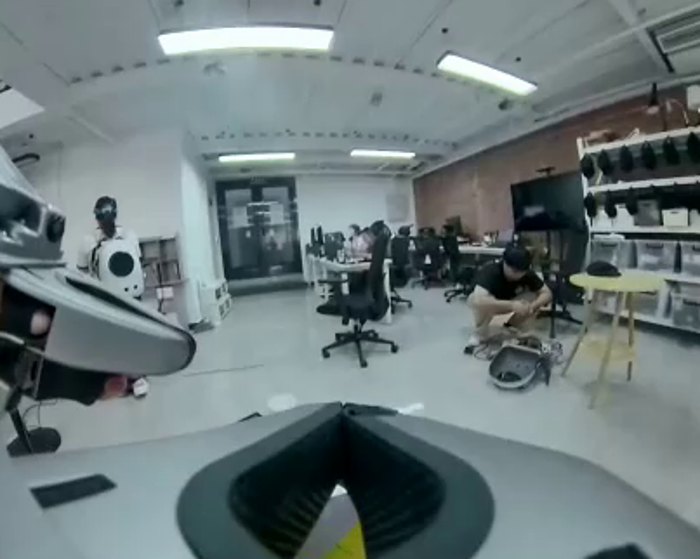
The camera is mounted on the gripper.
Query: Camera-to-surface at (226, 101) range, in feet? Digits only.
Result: 8.7
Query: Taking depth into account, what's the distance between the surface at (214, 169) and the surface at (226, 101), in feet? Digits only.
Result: 6.6
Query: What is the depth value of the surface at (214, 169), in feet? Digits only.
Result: 14.3
